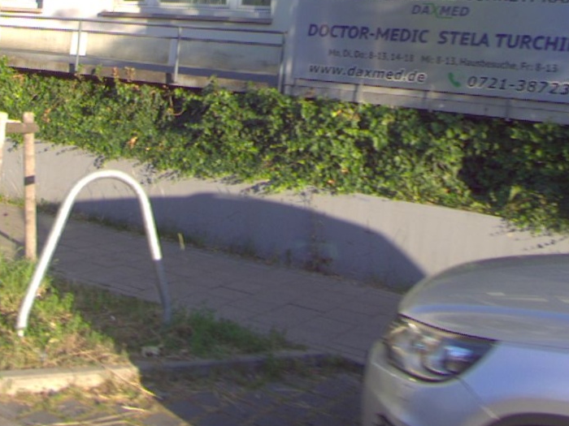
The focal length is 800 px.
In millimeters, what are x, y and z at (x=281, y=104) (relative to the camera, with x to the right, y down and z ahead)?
(-30, -1012, 7705)

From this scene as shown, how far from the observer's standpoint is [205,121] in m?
7.97

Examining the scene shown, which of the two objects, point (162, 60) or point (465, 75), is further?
point (162, 60)

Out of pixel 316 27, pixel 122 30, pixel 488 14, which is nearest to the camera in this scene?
pixel 488 14

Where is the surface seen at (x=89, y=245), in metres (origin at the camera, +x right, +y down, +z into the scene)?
(-1.77, 0.28, 7.21)

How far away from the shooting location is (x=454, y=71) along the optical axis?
7.08 metres

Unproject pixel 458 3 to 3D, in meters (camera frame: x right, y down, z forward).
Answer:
(1.50, -1.76, 6.97)

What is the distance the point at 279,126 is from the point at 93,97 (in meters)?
2.86

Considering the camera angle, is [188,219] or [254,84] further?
[254,84]

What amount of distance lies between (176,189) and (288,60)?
2388 mm

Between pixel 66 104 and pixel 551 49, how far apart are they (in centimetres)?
538

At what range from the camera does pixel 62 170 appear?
8.52 meters

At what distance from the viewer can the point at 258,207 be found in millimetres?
7423

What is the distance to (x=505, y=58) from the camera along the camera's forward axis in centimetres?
684

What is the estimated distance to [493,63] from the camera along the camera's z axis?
22.7 ft

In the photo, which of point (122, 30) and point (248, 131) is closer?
point (248, 131)

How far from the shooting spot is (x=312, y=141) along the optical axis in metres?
7.41

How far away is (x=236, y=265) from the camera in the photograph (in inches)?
282

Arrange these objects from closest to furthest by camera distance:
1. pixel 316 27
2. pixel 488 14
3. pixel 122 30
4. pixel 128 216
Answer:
pixel 488 14 → pixel 316 27 → pixel 128 216 → pixel 122 30

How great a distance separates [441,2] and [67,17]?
597 cm

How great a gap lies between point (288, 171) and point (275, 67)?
3.66 feet

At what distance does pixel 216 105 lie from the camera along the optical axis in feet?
26.6

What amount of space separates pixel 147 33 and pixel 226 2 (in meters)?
1.13
